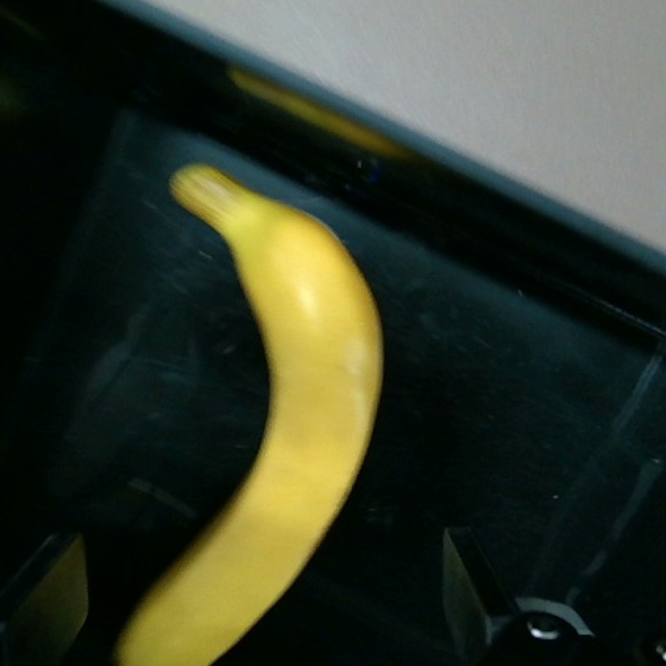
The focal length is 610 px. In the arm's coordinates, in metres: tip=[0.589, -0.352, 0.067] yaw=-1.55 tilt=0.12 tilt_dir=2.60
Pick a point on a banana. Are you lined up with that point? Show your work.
Banana: at (292, 402)
Spot straight below the gripper: (283, 478)
Gap right in the image ≈ 0.005 m
Gap up in the image ≈ 0.026 m
Image right, in the arm's axes = (cos(yaw), sin(yaw)) = (cos(-1.55), sin(-1.55)) = (0.021, -1.000)
Image up, in the arm's axes = (-sin(yaw), cos(yaw)) = (1.000, 0.021)
Move = gap right × image right + gap up × image up = 0.005 × (0.021, -1.000) + 0.026 × (1.000, 0.021) = (0.026, -0.004) m
Target = tip + move = (0.589, -0.352) + (0.026, -0.004) = (0.615, -0.356) m
Distance to move = √(0.026² + (-0.004)²) = 0.026 m
Lined up (within 0.02 m)? 0.026 ≥ 0.02, so no
